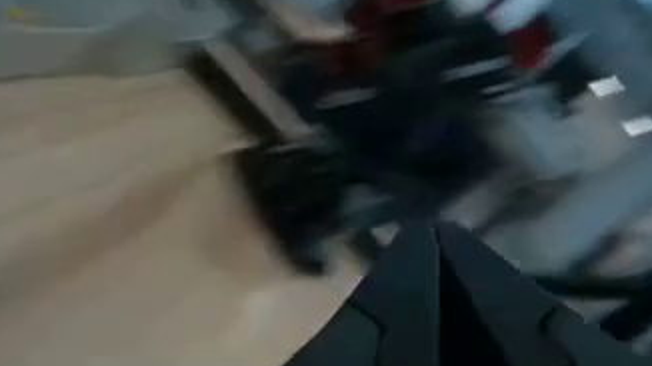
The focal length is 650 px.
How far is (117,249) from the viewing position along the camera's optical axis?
45.1 centimetres

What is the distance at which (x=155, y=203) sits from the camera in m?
0.529

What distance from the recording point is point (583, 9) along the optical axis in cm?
422.6

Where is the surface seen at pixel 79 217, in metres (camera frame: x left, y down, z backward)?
(0.161, 0.022, -0.443)

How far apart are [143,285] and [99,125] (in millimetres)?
162

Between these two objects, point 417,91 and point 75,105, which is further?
point 417,91

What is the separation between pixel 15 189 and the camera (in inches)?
16.30

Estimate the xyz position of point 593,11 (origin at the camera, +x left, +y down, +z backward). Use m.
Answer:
(-1.821, -1.168, -4.211)

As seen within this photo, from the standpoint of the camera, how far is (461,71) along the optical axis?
22.86 inches

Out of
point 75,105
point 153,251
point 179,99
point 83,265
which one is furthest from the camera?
point 179,99

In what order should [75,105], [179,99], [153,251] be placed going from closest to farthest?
[153,251] → [75,105] → [179,99]

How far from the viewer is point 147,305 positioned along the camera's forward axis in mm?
436

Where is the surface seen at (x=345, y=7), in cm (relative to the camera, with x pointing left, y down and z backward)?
(-6.9, -60.7, -220.9)

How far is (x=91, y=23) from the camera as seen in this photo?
0.560 meters

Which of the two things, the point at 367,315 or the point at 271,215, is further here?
the point at 271,215

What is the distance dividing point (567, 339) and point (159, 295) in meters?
0.414

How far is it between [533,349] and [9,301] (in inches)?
13.64

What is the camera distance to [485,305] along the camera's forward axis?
0.074 m

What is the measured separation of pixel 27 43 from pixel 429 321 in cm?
44.5

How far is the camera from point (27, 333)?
348 mm

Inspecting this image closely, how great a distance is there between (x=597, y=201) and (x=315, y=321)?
13.790 ft

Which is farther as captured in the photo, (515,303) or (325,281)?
(325,281)

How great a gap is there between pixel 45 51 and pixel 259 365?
275mm
